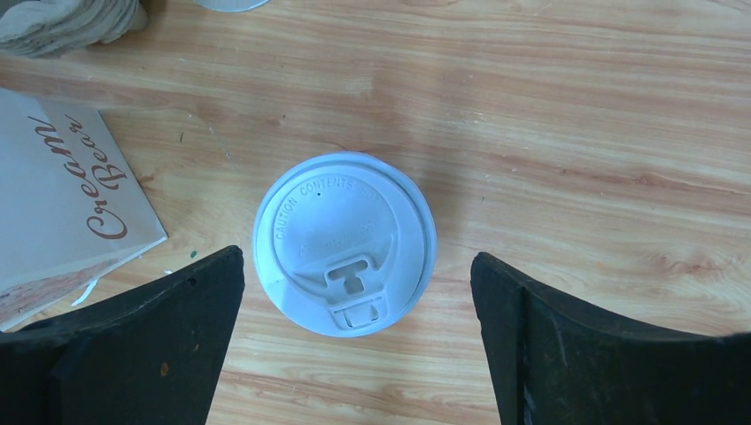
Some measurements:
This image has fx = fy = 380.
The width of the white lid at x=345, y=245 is seven centimetres.
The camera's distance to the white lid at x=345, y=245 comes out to fifteen centimetres.
